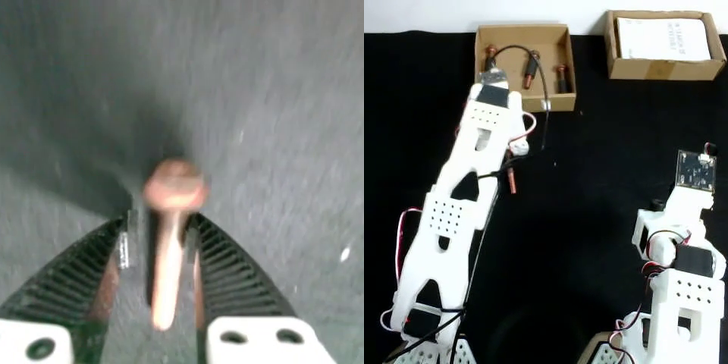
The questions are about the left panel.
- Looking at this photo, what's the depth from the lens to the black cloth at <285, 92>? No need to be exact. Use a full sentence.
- The distance from the camera to the black cloth at <285, 92> is 11 cm.
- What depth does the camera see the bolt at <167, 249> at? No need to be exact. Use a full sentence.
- In this image, the depth of the bolt at <167, 249> is roughly 13 cm.
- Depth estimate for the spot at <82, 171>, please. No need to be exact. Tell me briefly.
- The spot at <82, 171> sits 12 cm from the camera.
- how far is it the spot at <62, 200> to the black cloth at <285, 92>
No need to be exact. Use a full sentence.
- From the spot at <62, 200> to the black cloth at <285, 92> it is 8 cm.
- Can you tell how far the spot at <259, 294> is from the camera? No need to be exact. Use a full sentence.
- Seen from the camera, the spot at <259, 294> lies at a depth of 9 cm.
